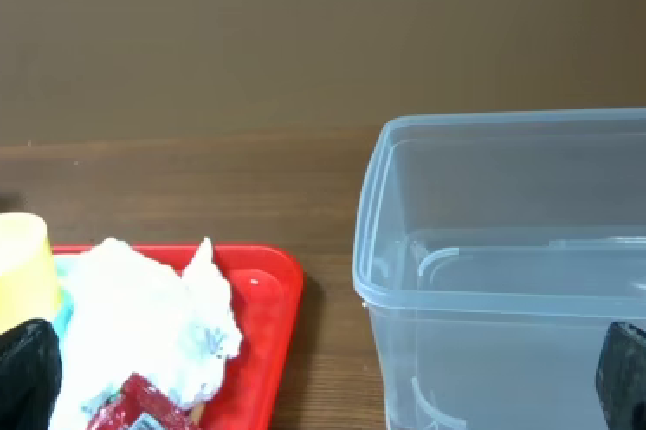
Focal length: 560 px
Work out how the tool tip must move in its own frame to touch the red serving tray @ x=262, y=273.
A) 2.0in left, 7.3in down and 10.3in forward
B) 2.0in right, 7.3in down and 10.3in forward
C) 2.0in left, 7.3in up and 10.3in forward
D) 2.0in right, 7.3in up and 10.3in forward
A) 2.0in left, 7.3in down and 10.3in forward
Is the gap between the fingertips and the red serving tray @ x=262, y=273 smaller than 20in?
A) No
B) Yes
B) Yes
